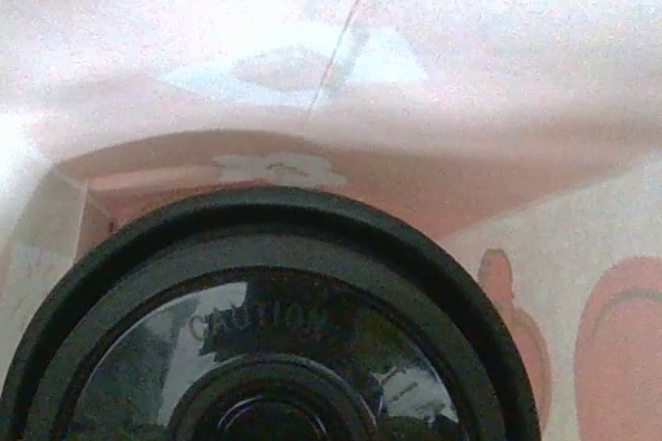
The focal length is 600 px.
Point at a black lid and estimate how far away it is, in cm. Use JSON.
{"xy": [259, 415], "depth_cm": 8.3}
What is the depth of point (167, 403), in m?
0.085
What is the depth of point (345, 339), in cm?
8.3
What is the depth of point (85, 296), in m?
0.093
